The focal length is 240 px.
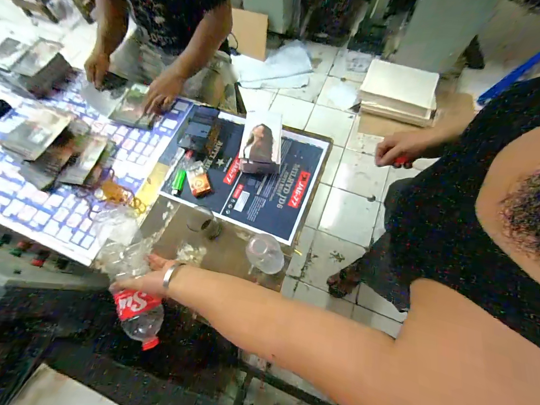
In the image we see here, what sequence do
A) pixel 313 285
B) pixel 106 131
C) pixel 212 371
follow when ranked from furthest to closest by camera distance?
1. pixel 313 285
2. pixel 106 131
3. pixel 212 371

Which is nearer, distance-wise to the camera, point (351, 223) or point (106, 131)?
point (106, 131)

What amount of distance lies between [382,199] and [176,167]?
109.1 cm

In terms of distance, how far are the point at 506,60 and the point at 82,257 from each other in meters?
2.292

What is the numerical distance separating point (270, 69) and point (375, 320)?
1.711 metres

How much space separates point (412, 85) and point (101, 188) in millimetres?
1643

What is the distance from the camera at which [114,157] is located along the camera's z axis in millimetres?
735

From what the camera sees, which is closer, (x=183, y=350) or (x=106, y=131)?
(x=183, y=350)

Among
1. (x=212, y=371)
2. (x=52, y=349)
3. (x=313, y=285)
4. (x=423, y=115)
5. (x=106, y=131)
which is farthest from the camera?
(x=423, y=115)

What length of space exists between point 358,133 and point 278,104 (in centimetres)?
55.9

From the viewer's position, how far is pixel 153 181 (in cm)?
70.3

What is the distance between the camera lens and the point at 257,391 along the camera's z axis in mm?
672

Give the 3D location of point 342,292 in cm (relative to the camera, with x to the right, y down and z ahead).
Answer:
(35.4, 43.7, 116.0)

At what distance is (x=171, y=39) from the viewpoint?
2.677 ft

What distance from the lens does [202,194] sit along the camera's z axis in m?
0.687

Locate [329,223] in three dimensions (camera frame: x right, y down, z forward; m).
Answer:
(0.334, 0.114, 1.322)

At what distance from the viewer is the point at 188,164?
2.290 ft

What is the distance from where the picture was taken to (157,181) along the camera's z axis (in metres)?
0.706

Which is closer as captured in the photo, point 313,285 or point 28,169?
point 28,169

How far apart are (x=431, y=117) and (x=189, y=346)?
1.639 meters

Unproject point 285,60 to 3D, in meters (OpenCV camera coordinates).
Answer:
(0.117, -1.047, 1.756)

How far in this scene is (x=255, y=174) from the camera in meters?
0.699

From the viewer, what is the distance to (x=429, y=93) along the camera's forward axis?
139.3 cm
